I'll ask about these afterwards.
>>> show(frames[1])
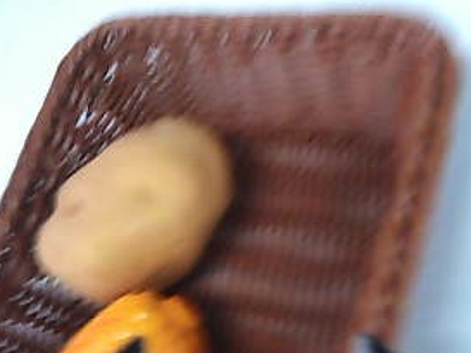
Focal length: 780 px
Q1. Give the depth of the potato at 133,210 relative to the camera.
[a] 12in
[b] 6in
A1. [a] 12in

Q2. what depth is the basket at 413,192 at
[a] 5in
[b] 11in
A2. [b] 11in

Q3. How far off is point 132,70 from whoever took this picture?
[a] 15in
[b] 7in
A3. [a] 15in

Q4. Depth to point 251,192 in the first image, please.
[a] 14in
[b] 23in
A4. [a] 14in

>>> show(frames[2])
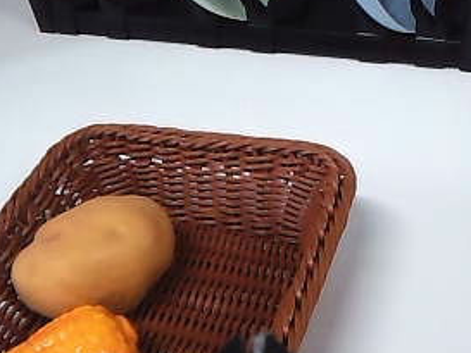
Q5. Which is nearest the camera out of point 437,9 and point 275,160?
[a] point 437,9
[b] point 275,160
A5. [b] point 275,160

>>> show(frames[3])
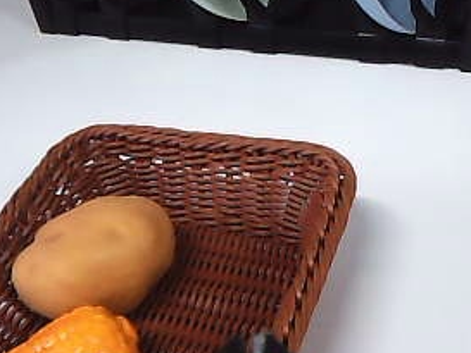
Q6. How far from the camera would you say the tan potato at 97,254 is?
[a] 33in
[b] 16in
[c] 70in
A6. [b] 16in

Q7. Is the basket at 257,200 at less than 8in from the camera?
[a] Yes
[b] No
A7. [b] No

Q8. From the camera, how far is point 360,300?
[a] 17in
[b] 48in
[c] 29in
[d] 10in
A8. [a] 17in

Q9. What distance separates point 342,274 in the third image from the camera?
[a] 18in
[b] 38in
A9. [a] 18in

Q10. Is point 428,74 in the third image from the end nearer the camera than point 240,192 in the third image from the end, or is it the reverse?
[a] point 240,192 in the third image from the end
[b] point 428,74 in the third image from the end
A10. [b] point 428,74 in the third image from the end

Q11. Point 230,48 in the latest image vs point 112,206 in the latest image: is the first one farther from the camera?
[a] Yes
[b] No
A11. [a] Yes

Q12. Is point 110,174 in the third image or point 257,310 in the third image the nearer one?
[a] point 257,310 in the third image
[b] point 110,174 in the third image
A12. [a] point 257,310 in the third image

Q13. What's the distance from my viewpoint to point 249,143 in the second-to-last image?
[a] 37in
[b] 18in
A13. [b] 18in

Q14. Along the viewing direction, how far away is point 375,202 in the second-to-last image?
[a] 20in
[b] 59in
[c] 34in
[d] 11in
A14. [a] 20in

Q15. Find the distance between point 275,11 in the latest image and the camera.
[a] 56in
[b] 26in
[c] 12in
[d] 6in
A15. [b] 26in

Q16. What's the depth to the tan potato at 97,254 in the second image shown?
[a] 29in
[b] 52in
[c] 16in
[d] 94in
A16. [c] 16in

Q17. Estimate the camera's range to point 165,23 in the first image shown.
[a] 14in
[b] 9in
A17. [a] 14in

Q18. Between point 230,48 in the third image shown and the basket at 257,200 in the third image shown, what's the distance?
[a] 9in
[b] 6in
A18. [a] 9in

